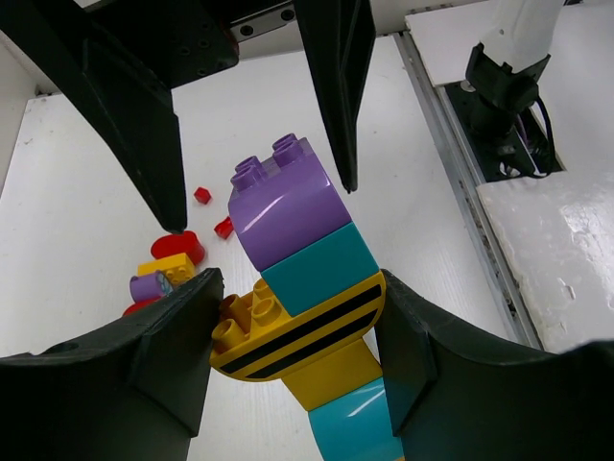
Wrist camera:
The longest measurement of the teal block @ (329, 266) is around 3.1 cm.
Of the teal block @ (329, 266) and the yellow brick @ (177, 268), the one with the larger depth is the yellow brick.
